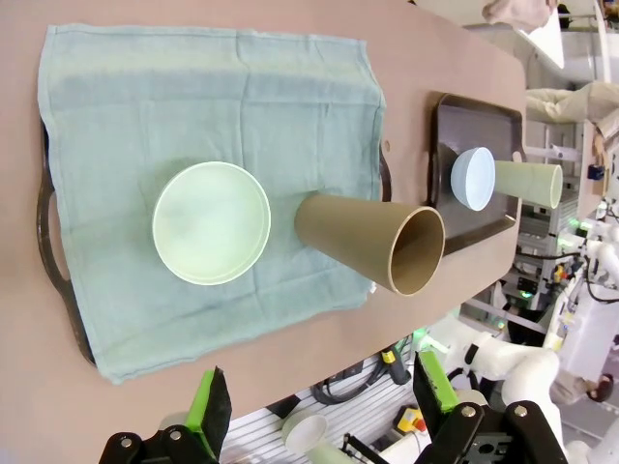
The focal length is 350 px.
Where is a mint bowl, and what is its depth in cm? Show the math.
Location: (210, 222)
Edges: (211, 161), (211, 285)
Size in the image = 285 - 161 = 124 px
Real size ≈ 11.9 cm
Depth = focal length · real size / size in the image = 350 · 11.9 / 124 = 33.6 cm
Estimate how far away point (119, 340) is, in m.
0.316
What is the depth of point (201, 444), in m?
0.093
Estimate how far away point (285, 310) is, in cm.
44.5
